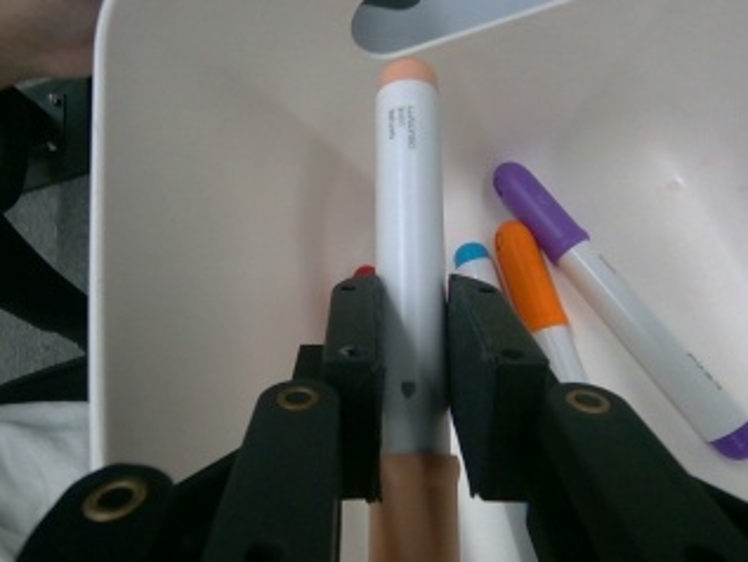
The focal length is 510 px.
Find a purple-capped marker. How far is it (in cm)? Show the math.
Position in the image: (716, 416)
Edges: (609, 325), (637, 300)
Size in the image = √((637 − 609)² + (325 − 300)²) = 38 px
Physical size ≈ 1.4 cm
Distance from the camera = focal length × physical size ÷ size in the image = 510 × 1.4 ÷ 38 = 18.8 cm
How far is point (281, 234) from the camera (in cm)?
16.3
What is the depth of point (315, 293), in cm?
18.2
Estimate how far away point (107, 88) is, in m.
0.095
